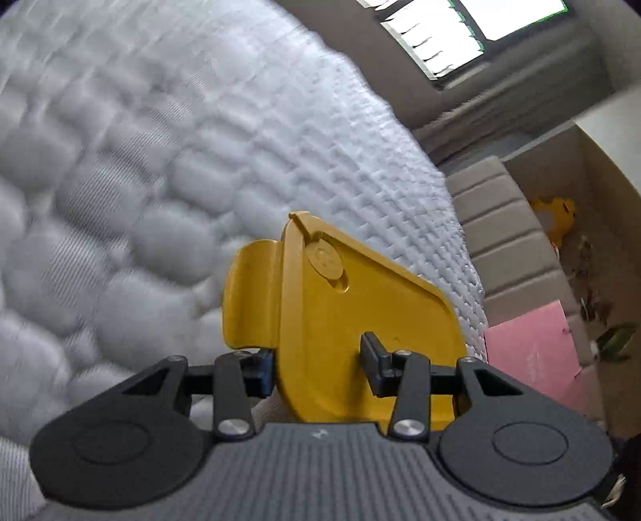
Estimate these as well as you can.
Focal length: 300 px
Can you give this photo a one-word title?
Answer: Bedroom
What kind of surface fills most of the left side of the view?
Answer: A quilted, light grey mattress or bed cover
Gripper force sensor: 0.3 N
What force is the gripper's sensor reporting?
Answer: 0.3 N
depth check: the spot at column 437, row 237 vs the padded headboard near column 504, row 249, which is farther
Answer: padded headboard near column 504, row 249
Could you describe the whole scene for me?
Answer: A black and grey gripper is at the bottom of the view, with a yellow plastic object at its fingers, above a quilted, light grey bed surface. To the right are a padded beige panel, a flat-sided pink item, and an open nook holding a small yellow-orange figure and some leaves. A bright window and a curtain are at the top.
